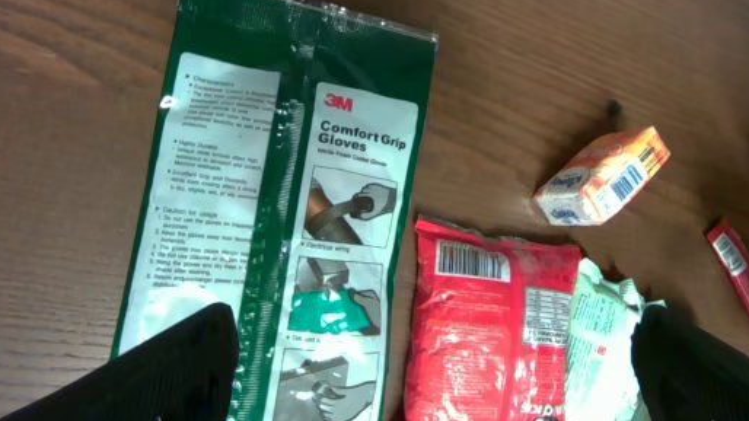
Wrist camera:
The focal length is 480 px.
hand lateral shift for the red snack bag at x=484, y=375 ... Right: 2.9 cm
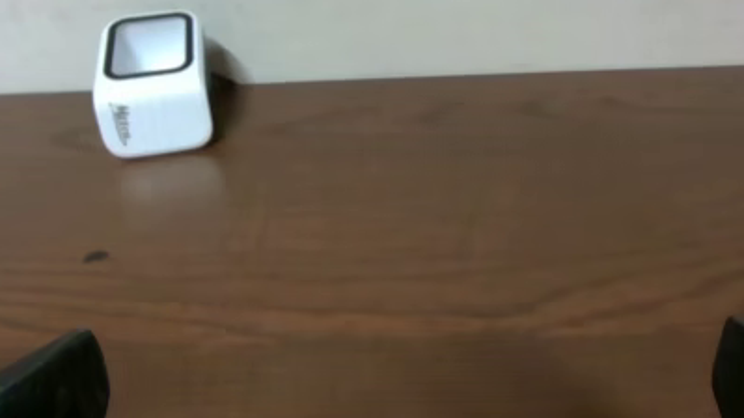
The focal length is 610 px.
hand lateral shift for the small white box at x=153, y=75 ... Left: 19.6 cm
